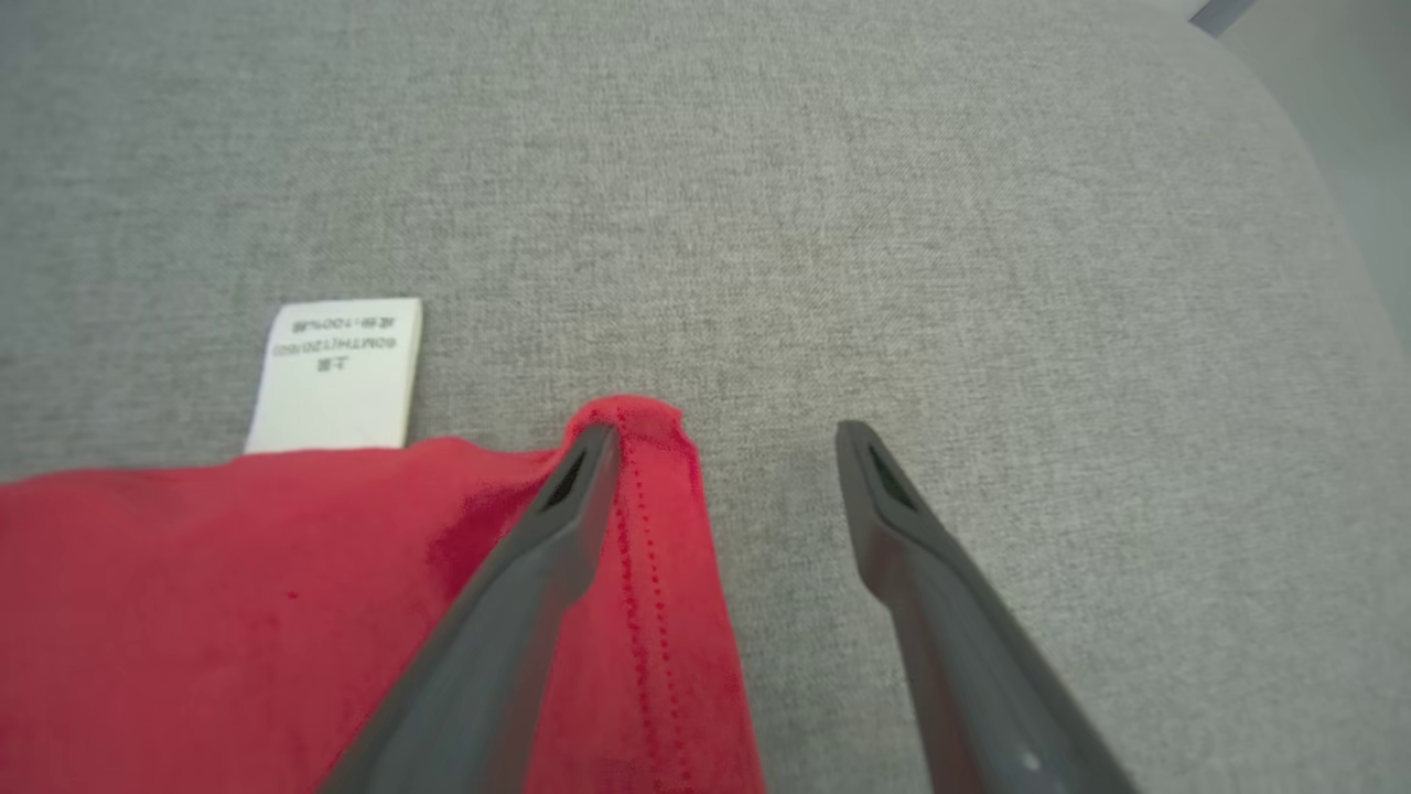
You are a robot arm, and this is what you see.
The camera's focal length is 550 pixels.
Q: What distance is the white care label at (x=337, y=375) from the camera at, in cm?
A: It's 10.0 centimetres away.
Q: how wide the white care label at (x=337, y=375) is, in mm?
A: It's about 28 millimetres across.
